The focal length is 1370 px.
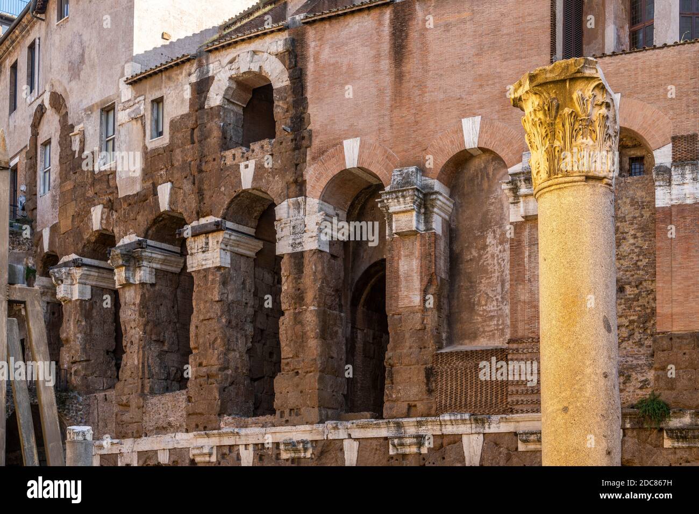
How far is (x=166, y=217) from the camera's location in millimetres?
26750

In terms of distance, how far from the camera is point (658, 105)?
2058 cm

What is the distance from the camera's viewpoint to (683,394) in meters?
19.5

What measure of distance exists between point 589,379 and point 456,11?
39.8ft

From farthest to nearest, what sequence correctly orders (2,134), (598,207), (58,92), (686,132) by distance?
(58,92), (686,132), (2,134), (598,207)

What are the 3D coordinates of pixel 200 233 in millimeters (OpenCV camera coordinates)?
(-2773, -436, 25469)

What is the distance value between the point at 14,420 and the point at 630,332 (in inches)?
521

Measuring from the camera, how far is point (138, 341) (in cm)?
2634

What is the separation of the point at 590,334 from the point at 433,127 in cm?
1127

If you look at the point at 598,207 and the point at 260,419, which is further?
the point at 260,419

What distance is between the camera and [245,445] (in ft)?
77.9

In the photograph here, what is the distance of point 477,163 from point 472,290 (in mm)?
2104

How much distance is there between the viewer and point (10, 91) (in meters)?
33.2

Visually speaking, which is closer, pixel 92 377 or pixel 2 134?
pixel 2 134

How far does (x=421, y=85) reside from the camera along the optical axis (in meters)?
22.9

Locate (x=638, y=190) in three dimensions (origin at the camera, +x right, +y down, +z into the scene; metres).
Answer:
(4.42, -1.02, 20.86)

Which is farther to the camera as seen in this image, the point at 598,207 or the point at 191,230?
the point at 191,230

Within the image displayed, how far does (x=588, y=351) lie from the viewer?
11.8m

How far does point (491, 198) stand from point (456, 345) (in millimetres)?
2490

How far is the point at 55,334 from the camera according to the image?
98.4ft

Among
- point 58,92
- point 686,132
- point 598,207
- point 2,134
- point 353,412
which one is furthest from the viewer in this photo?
point 58,92

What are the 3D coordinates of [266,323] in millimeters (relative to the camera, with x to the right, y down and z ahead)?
(-1569, 1264, 25781)

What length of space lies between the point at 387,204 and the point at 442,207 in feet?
2.98
